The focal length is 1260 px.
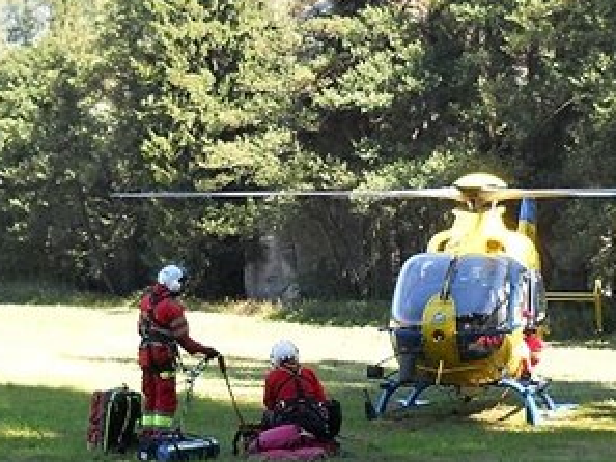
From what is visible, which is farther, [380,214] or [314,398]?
[380,214]

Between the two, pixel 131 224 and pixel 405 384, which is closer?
pixel 405 384

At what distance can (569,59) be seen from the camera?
135 ft

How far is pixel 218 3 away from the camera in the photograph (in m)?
55.4

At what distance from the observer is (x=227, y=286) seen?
5933cm

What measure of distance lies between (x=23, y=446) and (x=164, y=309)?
2083mm

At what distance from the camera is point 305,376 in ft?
42.1

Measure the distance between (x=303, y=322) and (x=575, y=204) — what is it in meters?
12.8

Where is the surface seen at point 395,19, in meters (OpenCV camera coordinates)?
(3.42, -8.27, 49.36)

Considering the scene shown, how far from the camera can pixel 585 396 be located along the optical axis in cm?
1829

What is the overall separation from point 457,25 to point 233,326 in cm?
1486

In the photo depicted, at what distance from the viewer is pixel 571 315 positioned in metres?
39.1

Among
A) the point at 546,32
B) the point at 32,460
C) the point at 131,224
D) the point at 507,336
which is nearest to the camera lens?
the point at 32,460

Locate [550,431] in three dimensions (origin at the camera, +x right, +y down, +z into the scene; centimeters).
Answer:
(278, 231, 1423)

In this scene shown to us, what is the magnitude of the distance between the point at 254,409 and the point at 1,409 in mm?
3239

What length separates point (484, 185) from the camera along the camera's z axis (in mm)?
16798

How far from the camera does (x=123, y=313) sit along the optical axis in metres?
52.5

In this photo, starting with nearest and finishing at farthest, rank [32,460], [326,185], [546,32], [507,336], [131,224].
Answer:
1. [32,460]
2. [507,336]
3. [546,32]
4. [326,185]
5. [131,224]

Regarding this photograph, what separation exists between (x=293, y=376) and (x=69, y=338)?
21721 millimetres

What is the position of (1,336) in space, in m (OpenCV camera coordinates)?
(-8.07, 2.80, 33.67)

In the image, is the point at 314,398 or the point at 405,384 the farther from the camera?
the point at 405,384

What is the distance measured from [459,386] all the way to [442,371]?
340 mm

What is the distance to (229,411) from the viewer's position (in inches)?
662
